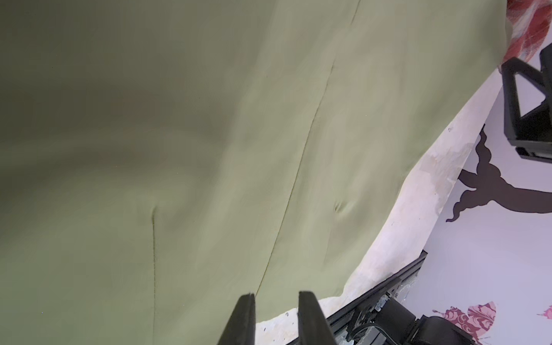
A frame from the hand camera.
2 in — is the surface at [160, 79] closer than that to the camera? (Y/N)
N.

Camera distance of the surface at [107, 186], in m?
0.110

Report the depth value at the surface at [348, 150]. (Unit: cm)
22.1

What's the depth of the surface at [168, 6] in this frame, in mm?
98

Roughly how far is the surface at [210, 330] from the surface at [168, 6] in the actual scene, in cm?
20.1

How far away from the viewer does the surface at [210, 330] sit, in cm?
20.1

